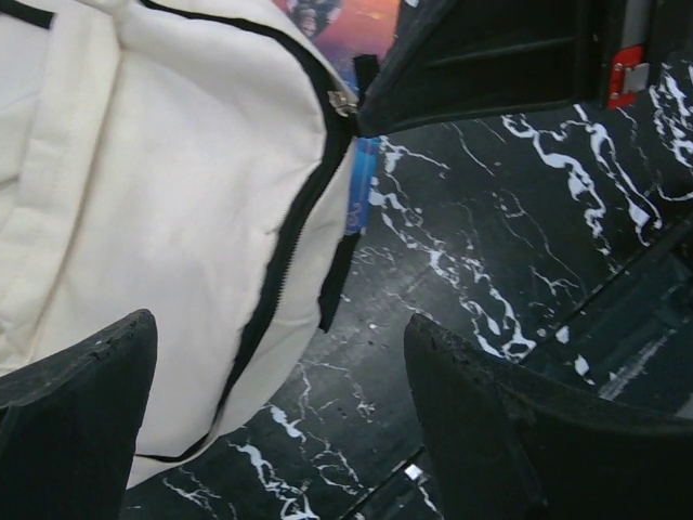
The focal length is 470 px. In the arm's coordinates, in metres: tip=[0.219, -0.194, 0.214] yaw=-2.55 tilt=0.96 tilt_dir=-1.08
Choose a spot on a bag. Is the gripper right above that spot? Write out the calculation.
Bag: pixel (94, 165)
Where the gripper would land: (259, 313)
Gap right in the image ≈ -0.096 m
Gap up in the image ≈ 0.088 m
Image right, in the arm's axes = (cos(yaw), sin(yaw)) = (cos(-2.55), sin(-2.55)) = (-0.830, -0.558)
Image up, in the arm's axes = (-sin(yaw), cos(yaw)) = (0.558, -0.830)
Move = gap right * image right + gap up * image up = -0.096 * (-0.830, -0.558) + 0.088 * (0.558, -0.830) = (0.129, -0.019) m
Goal = tip + move = (0.219, -0.194) + (0.129, -0.019) = (0.348, -0.213) m
Distance to move = sqrt(0.129^2 + (-0.019)^2) = 0.130 m
Lined up (within 0.02 m)? 0.130 >= 0.02, so no
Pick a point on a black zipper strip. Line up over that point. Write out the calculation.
Black zipper strip: pixel (340, 132)
Where the gripper would land: (259, 313)
Gap right in the image ≈ 0.035 m
Gap up in the image ≈ 0.083 m
Image right, in the arm's axes = (cos(yaw), sin(yaw)) = (cos(-2.55), sin(-2.55)) = (-0.830, -0.558)
Image up, in the arm's axes = (-sin(yaw), cos(yaw)) = (0.558, -0.830)
Move = gap right * image right + gap up * image up = 0.035 * (-0.830, -0.558) + 0.083 * (0.558, -0.830) = (0.017, -0.088) m
Goal = tip + move = (0.219, -0.194) + (0.017, -0.088) = (0.236, -0.282) m
Distance to move = sqrt(0.017^2 + (-0.088)^2) = 0.090 m
Lined up already (within 0.02 m)? 0.090 >= 0.02, so no
